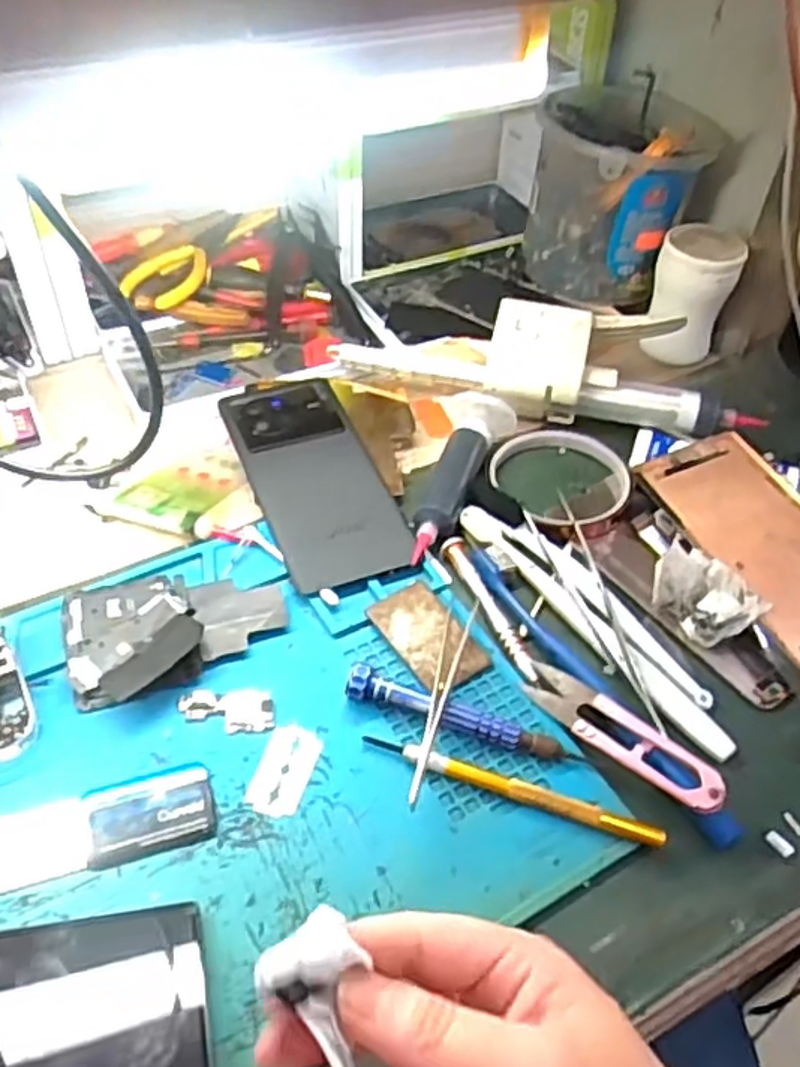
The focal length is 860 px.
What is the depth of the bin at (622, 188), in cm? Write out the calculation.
Edges: (627, 84), (627, 307)
Real size parallel to the image plane: about 16.2 cm
Apparent size = 307 - 84 = 223 px
Depth = focal length * real size / apparent size = 860 * 16.2 / 223 = 62.5 cm
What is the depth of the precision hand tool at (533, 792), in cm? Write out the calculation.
Edges: (363, 739), (666, 842)
Real size parallel to the image plane: about 14.1 cm
Apparent size = sqrt((666 - 363)^2 + (842 - 739)^2) = 320 px
Depth = focal length * real size / apparent size = 860 * 14.1 / 320 = 37.9 cm
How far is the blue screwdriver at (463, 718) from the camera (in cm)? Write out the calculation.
Edges: (349, 671), (576, 759)
Real size parallel to the image plane: about 11.3 cm
Apparent size = sqrt((576 - 349)^2 + (759 - 671)^2) = 243 px
Depth = focal length * real size / apparent size = 860 * 11.3 / 243 = 40.0 cm
